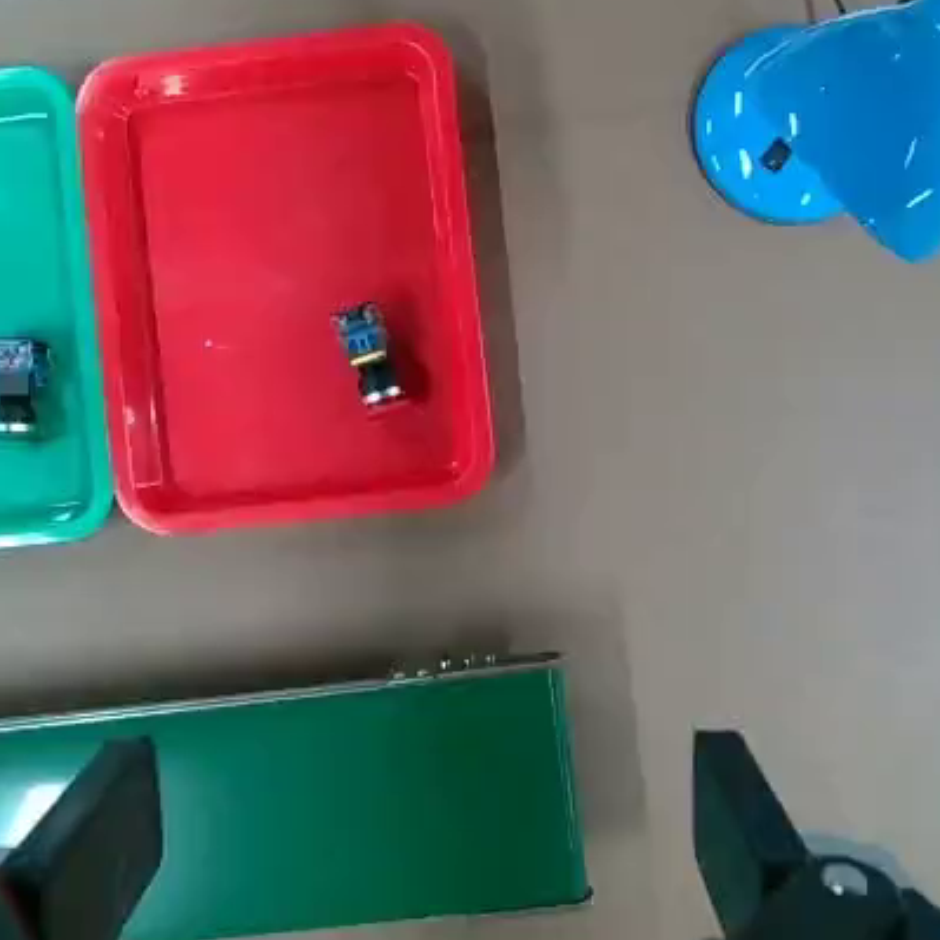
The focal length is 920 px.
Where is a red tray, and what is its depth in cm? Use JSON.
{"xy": [279, 180], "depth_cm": 65.2}
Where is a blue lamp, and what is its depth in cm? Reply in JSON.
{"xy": [870, 114], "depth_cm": 34.2}
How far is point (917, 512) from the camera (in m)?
0.64
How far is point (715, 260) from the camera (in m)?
0.65
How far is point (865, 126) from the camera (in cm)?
34.2
